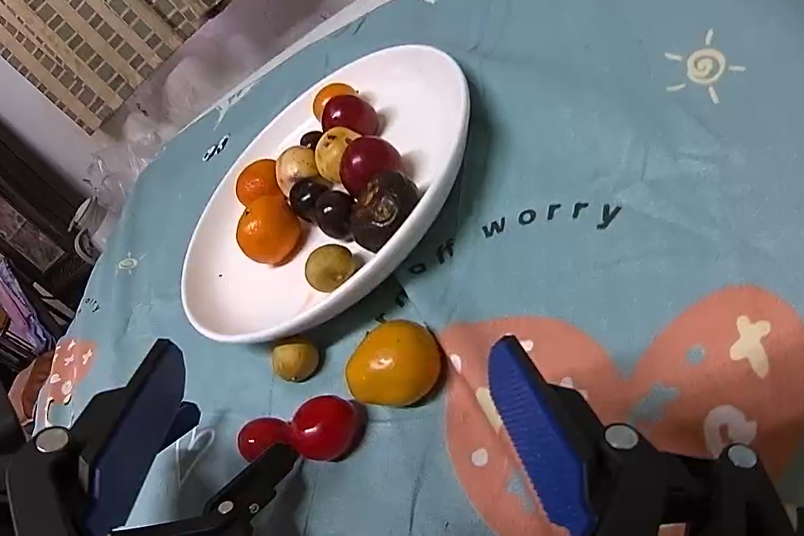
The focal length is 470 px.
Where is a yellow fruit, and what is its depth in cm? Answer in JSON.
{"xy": [393, 367], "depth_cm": 18.3}
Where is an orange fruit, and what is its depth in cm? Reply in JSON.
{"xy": [268, 230], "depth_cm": 30.4}
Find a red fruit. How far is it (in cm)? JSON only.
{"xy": [368, 156], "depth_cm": 26.9}
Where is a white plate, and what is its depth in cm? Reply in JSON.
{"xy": [234, 299], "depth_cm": 33.2}
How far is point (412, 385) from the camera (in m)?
0.181
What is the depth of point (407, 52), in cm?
33.2
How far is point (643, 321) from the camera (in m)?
0.142
